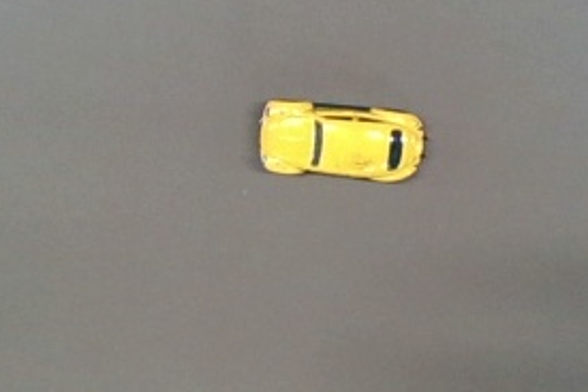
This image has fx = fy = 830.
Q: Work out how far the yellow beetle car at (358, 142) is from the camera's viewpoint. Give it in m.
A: ~0.519 m.
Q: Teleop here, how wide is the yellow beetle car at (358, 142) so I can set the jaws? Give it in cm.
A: ~4.3 cm.
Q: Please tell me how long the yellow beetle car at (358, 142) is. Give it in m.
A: ~0.104 m.
